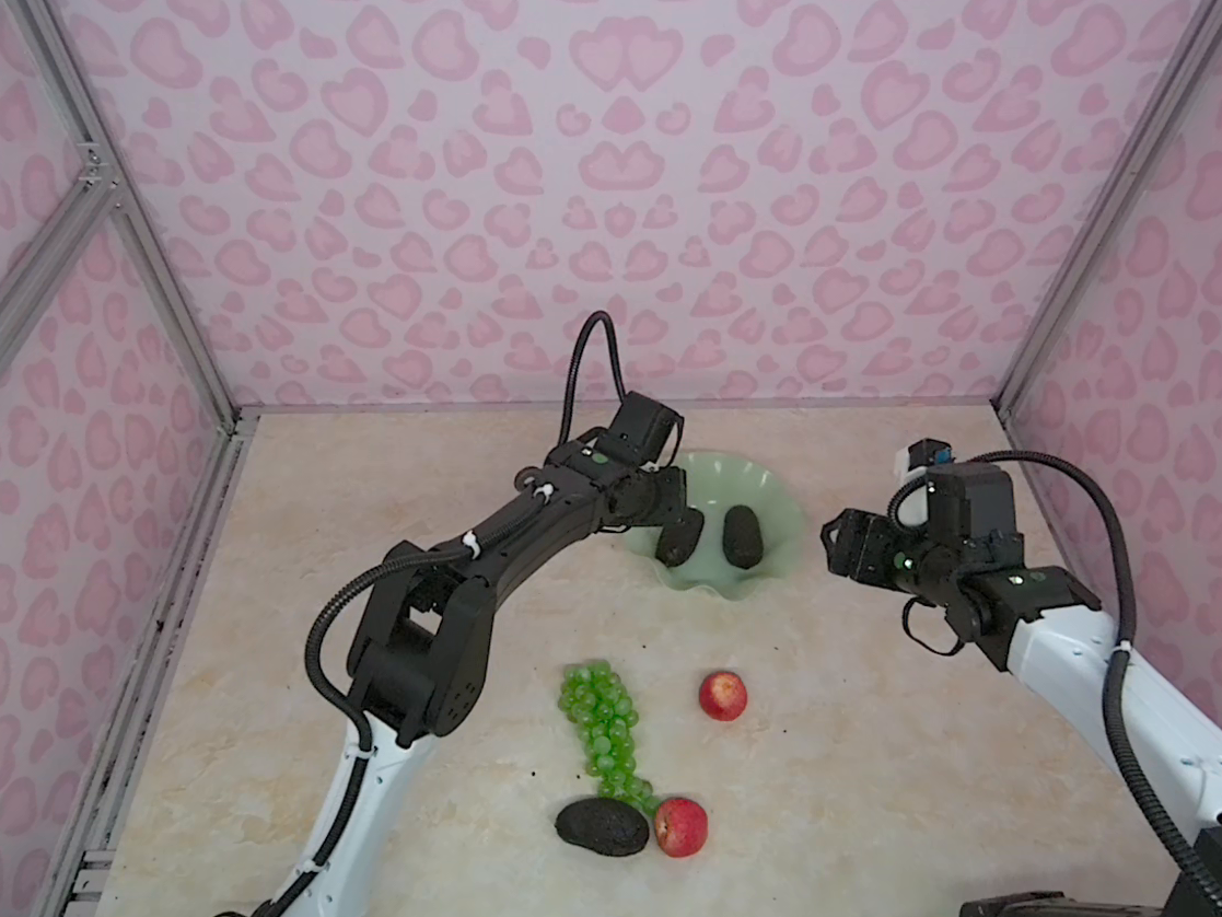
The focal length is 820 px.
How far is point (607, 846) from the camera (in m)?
0.798
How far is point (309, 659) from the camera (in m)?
0.536
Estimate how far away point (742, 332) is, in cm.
117.5
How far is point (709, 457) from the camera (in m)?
1.086
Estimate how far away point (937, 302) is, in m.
1.131
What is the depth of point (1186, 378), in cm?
92.5
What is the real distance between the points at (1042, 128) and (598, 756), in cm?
86.6
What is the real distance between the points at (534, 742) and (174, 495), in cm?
63.1
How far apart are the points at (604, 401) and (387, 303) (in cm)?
35.3
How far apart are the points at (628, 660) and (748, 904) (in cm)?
28.3
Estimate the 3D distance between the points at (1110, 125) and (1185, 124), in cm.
7.0
